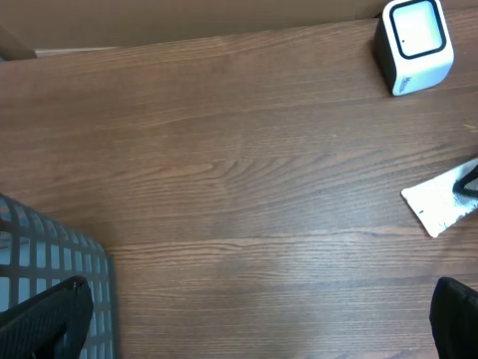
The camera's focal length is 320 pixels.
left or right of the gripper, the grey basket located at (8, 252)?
Left, I think.
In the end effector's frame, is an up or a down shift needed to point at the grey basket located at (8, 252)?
Shift down.
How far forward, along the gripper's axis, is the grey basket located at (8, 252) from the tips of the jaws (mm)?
The grey basket located at (8, 252): 143 mm.
